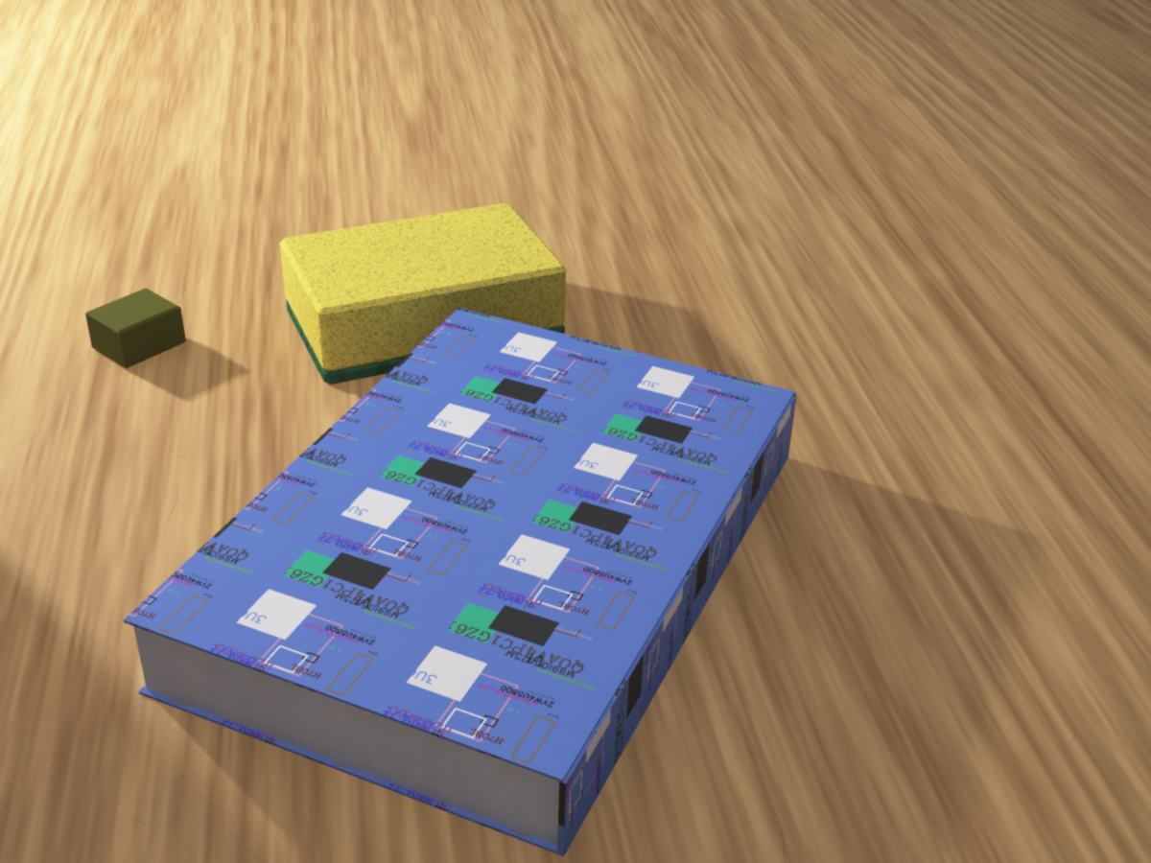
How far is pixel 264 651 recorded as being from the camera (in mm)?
408

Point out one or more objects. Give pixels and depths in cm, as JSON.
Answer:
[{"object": "book", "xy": [476, 571], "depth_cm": 44.0}]

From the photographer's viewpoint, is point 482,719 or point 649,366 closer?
point 482,719

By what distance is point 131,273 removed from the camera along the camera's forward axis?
0.661 meters

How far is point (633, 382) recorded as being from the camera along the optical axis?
21.08 inches

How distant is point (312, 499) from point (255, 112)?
43.1cm

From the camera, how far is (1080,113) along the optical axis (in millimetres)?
863

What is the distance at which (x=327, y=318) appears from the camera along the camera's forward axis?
567 mm

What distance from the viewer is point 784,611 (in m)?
0.475

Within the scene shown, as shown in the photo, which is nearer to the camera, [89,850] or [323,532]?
[89,850]

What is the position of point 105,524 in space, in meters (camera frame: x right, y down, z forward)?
(-0.170, 0.034, 0.504)

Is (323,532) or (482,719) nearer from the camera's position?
(482,719)

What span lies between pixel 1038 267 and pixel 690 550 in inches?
12.96

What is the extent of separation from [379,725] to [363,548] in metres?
0.071

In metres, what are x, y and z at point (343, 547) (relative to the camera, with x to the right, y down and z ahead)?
(-0.075, 0.037, 0.449)

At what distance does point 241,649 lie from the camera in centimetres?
40.9

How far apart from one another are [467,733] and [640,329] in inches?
11.19

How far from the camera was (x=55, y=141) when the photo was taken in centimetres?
78.8
